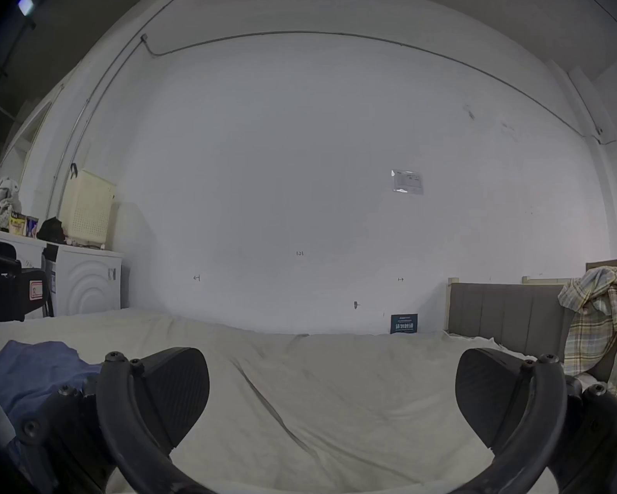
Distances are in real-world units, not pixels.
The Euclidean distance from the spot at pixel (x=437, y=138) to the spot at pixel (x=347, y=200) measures 0.92 m.
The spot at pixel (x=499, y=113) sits 1.39 m from the camera.
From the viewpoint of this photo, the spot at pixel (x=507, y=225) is 1.26 m away.
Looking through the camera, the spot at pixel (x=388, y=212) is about 1.30 m away.
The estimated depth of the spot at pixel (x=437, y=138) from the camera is 1.36 m.
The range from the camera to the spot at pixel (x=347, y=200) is 1.31 m.
